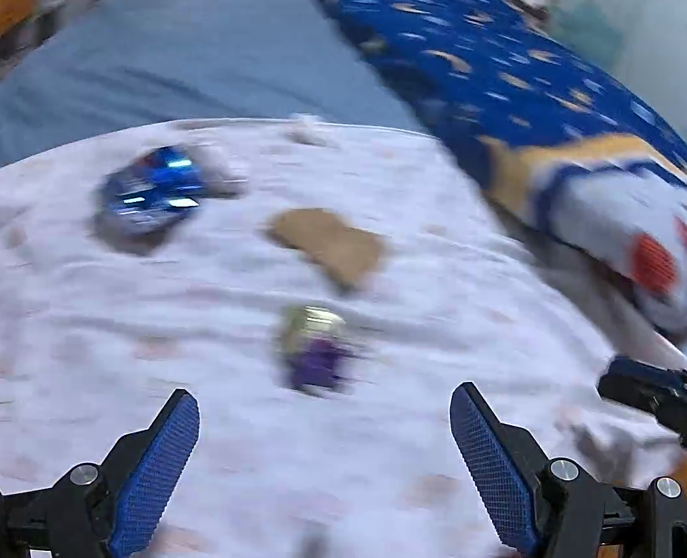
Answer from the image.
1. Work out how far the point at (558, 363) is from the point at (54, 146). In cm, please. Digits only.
58.2
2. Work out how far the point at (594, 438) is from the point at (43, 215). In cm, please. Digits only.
50.7
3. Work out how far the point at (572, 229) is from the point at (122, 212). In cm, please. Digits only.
42.8
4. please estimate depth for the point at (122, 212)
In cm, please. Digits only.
29.1
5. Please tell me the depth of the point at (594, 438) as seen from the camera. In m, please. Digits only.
0.242
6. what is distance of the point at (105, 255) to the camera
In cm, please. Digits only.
29.1
